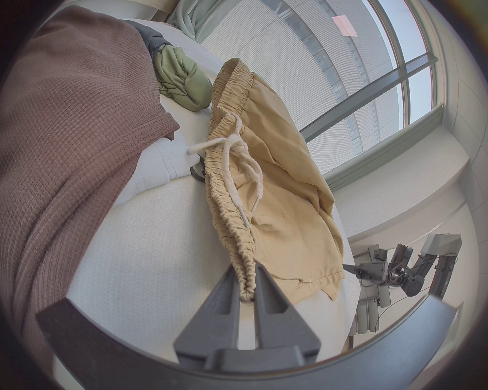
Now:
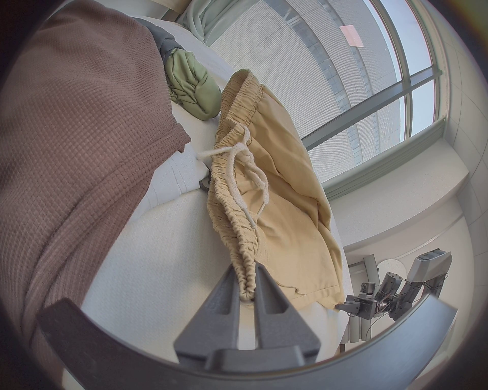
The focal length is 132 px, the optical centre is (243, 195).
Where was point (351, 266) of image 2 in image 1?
[355, 257]
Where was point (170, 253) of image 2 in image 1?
[158, 238]
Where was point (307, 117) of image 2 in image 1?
[304, 109]
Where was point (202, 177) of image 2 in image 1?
[194, 164]
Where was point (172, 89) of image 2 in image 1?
[162, 83]
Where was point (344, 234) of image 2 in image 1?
[347, 224]
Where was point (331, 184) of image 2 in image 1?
[331, 175]
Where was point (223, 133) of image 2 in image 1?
[216, 123]
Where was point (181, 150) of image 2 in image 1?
[171, 137]
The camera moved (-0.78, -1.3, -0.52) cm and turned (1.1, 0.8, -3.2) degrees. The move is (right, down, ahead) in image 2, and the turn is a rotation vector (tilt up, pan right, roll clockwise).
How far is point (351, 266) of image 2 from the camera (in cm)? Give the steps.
Match in image 1: (355, 257)
Lens distortion: too large to triangulate
Depth ~ 166.8 cm
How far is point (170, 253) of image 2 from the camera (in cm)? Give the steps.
Match in image 1: (158, 238)
Lens distortion: too large to triangulate
Depth ~ 7.6 cm
